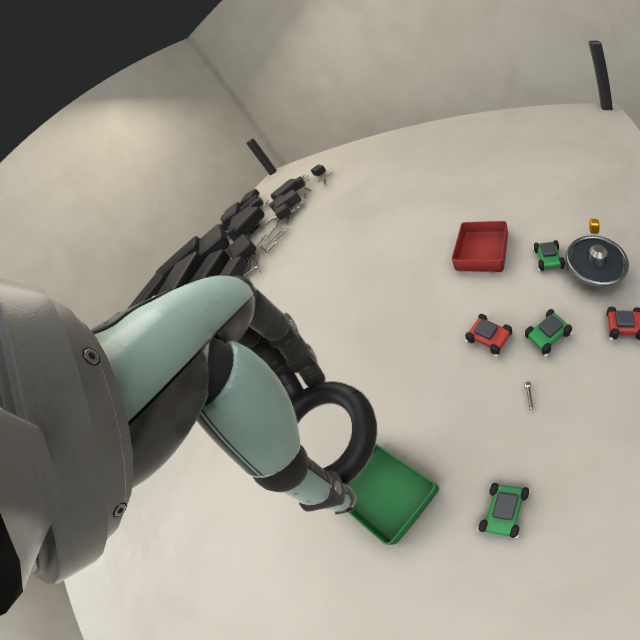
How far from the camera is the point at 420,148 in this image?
107.5cm

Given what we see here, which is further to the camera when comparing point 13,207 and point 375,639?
point 13,207

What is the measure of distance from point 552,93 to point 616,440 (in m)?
2.407

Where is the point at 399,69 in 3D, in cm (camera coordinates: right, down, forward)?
(61.6, -194.0, 181.6)

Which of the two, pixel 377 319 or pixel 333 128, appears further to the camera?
pixel 333 128

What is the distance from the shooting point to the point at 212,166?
8.663ft

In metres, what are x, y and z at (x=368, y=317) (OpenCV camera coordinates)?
(0.105, -0.005, 0.669)

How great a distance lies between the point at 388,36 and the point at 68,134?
2580mm

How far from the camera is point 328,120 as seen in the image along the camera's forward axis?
253.4cm

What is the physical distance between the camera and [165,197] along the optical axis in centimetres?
234.9

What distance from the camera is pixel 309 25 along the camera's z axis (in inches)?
67.86

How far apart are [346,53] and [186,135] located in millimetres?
1604

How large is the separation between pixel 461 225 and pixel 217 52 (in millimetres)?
3205

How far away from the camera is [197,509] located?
566mm

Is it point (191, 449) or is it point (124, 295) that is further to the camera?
point (124, 295)

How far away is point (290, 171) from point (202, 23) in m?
2.220

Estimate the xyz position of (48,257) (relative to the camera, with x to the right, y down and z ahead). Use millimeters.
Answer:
(-2024, -466, 1673)

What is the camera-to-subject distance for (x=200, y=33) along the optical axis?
2012mm

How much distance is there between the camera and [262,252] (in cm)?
116.6

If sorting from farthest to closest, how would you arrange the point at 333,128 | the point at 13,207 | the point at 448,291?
1. the point at 333,128
2. the point at 13,207
3. the point at 448,291

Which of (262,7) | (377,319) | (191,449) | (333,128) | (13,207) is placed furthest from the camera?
(333,128)

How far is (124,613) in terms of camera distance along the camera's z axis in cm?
43.1

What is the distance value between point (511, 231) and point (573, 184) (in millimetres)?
265
